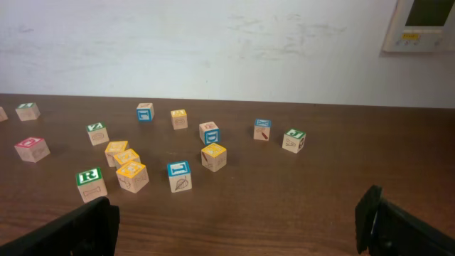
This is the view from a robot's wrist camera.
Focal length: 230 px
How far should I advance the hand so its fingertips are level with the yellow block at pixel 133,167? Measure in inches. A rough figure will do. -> 8 inches.
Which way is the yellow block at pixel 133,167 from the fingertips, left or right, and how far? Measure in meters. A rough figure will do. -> Left 0.14 meters.
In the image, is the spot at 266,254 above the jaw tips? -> No.
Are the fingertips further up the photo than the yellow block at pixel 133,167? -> No.
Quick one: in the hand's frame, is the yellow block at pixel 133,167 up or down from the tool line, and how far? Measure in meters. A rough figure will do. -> Down 0.12 meters.
